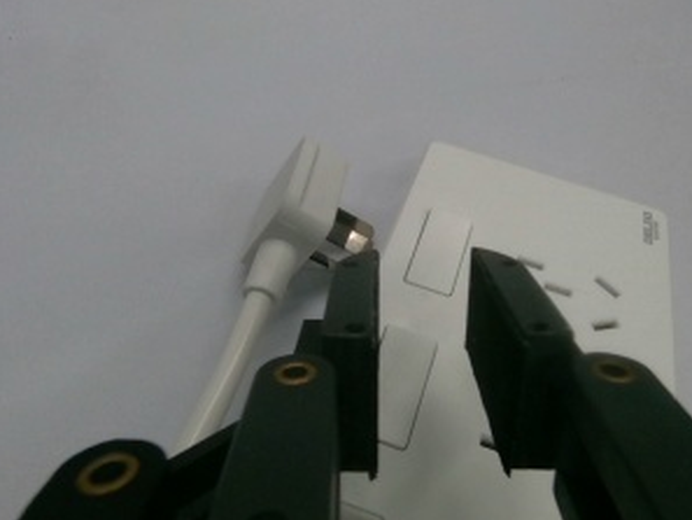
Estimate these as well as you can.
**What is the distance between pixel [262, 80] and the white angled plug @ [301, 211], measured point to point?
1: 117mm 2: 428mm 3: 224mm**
1: 117mm

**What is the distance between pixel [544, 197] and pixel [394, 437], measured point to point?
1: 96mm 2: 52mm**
1: 96mm

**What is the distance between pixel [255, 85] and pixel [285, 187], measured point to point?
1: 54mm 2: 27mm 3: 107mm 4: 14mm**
3: 107mm

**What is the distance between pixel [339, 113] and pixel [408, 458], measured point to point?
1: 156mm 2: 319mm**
1: 156mm

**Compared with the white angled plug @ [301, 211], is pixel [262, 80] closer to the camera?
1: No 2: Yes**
1: No

